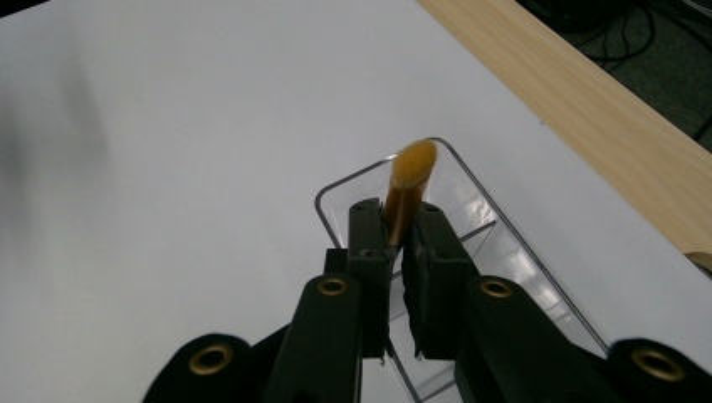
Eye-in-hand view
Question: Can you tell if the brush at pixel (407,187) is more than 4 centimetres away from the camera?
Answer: yes

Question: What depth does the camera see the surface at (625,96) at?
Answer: 31.1 centimetres

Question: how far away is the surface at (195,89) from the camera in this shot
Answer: 32.4 centimetres

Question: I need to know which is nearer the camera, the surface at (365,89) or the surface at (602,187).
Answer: the surface at (602,187)

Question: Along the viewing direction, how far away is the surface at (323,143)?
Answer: 28.4 centimetres

